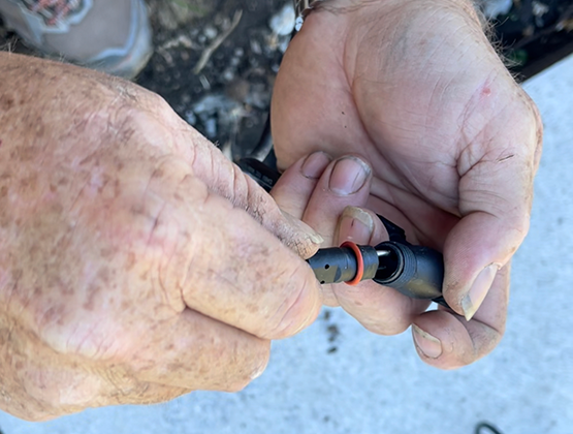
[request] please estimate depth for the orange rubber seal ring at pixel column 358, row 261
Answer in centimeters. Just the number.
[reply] 27.4
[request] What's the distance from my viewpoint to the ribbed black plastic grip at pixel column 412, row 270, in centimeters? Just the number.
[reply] 29.5
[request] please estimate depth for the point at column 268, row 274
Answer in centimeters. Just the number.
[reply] 23.7
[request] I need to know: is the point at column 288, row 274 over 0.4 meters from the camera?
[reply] No
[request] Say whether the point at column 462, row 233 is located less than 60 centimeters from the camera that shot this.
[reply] Yes
